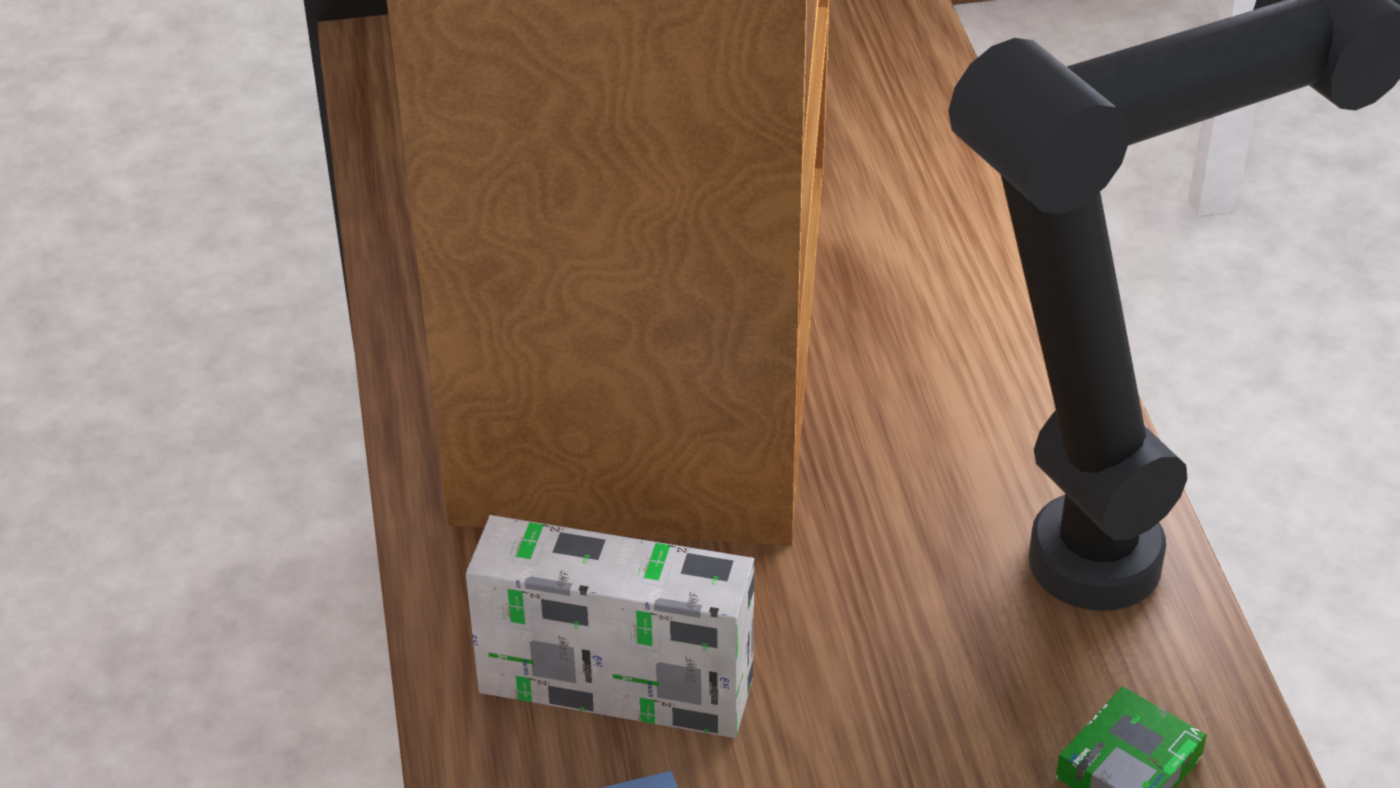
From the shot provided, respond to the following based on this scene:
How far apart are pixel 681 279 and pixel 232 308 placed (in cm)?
167.3

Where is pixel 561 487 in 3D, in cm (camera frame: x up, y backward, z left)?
(-7.3, -183.2, 10.8)

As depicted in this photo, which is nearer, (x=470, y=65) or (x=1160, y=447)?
(x=470, y=65)

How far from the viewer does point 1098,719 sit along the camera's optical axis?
1.69m

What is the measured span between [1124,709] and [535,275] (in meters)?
0.53

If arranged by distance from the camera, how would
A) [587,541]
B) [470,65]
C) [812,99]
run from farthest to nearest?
[812,99]
[587,541]
[470,65]

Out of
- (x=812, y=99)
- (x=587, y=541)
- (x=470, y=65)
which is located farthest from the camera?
(x=812, y=99)

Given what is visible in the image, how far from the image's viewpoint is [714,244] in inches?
65.10

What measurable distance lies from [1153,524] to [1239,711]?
15.1cm

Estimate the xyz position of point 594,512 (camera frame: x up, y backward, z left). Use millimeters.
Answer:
(-93, -1848, 83)

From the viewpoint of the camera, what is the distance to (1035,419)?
195.8 centimetres

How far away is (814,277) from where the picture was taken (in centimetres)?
209.7

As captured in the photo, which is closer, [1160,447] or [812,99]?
[1160,447]

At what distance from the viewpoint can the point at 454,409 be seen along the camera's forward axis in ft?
5.86

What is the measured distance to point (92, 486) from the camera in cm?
297.3

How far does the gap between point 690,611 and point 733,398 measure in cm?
19.5

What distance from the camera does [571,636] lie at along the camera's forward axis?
1.68 meters

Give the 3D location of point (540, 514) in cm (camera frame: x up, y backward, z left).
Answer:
(-9.5, -185.5, 12.6)

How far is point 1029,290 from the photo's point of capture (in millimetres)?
1589

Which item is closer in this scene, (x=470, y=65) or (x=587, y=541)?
(x=470, y=65)

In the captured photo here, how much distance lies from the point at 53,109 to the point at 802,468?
2.03m

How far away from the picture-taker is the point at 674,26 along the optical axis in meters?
1.53

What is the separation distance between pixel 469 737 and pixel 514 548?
0.496ft
